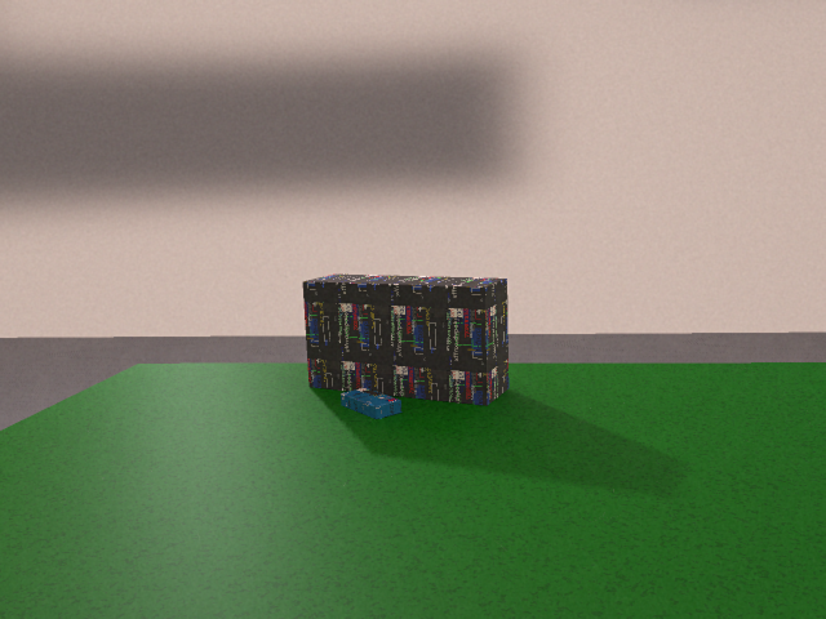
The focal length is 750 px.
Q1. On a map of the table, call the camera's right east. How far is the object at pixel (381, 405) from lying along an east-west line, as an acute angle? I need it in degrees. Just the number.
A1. 53

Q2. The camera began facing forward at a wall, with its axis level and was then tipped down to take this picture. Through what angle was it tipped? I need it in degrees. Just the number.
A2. 10

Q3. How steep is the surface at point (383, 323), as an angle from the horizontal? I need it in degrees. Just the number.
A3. 90

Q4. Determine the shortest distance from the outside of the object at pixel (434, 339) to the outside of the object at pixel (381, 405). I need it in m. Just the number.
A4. 0.018

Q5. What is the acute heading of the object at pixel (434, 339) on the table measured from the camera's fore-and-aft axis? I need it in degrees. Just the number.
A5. 63

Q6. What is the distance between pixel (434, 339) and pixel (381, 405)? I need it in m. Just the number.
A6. 0.077

